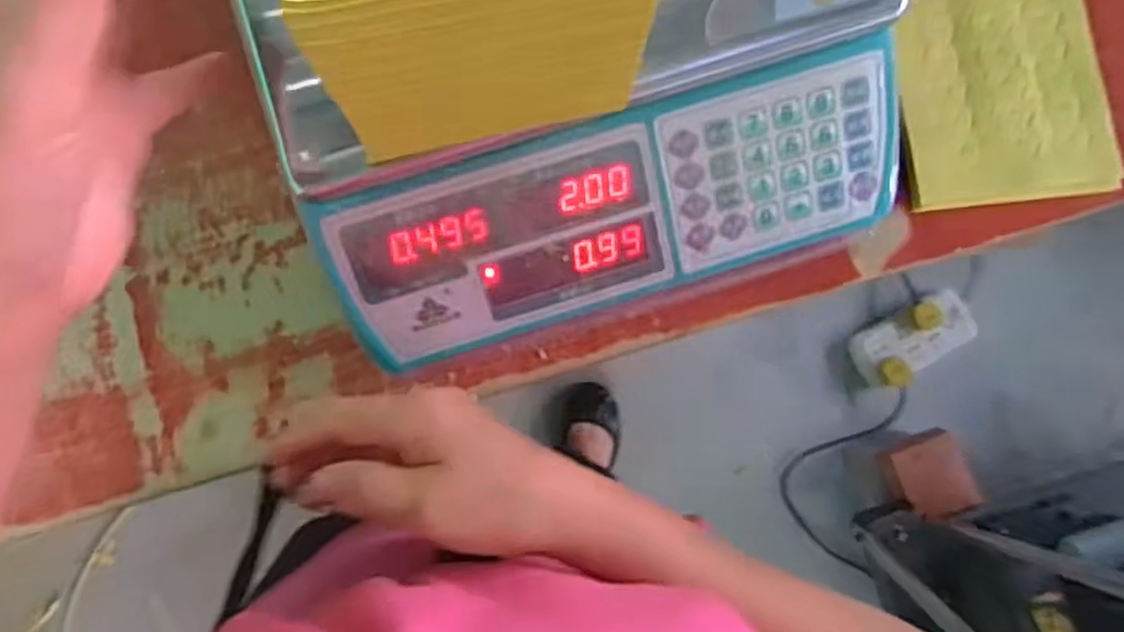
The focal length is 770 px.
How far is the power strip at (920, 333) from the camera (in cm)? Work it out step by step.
Endpoints: (856, 373), (970, 311)
Actual size ≈ 22.0 cm
Apparent size = √((970 - 856)² + (373 - 311)²) = 130 px
Depth = focal length · actual size / apparent size = 770 · 22.0 / 130 = 130.3 cm
